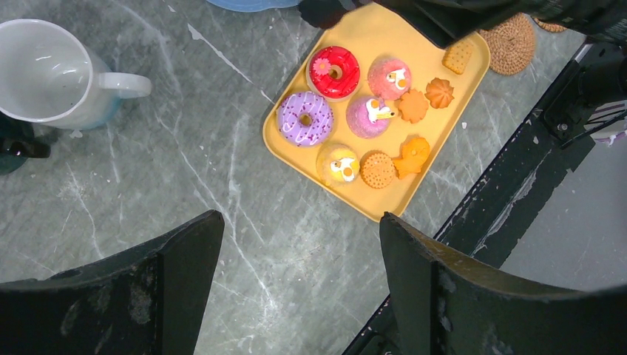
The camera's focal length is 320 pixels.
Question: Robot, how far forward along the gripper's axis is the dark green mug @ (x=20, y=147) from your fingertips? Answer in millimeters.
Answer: 122

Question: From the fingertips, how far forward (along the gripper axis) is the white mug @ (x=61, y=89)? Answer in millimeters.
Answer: 212

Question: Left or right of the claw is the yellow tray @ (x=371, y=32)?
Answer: right

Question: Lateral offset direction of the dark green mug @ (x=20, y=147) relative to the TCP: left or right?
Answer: left

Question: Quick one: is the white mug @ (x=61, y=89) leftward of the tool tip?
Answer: yes

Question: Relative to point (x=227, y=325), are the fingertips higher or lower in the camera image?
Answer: higher

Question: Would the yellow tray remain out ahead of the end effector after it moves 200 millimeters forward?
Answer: yes

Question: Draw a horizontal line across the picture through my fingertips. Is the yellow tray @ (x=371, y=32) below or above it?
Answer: above

